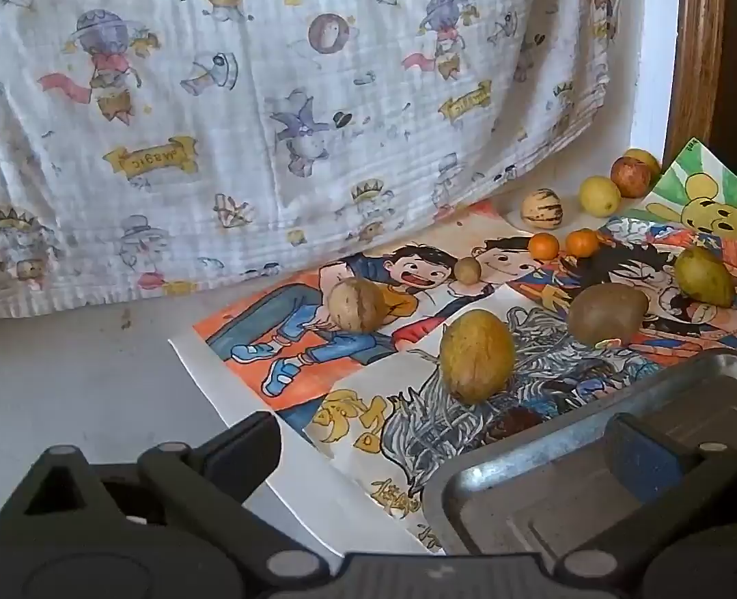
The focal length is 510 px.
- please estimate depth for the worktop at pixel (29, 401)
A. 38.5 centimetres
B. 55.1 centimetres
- A
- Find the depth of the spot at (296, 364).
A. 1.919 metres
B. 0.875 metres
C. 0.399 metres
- C
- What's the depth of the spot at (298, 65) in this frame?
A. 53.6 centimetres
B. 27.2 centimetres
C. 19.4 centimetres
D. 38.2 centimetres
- D
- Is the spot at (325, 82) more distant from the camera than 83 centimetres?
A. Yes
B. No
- B
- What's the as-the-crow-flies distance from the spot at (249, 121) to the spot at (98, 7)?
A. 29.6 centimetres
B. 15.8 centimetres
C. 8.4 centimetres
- B
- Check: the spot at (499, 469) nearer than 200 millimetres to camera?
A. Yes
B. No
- B
